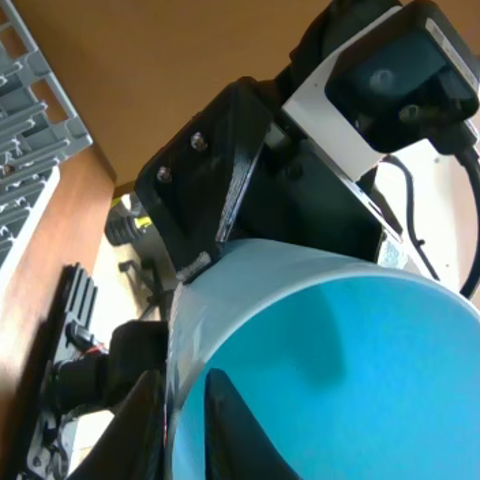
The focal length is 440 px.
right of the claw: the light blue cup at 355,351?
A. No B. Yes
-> B. Yes
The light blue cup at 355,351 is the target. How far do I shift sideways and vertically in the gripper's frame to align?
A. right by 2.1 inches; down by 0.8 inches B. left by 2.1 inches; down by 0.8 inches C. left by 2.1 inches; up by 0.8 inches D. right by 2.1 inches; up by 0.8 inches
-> A. right by 2.1 inches; down by 0.8 inches
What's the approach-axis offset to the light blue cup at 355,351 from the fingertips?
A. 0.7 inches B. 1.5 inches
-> B. 1.5 inches
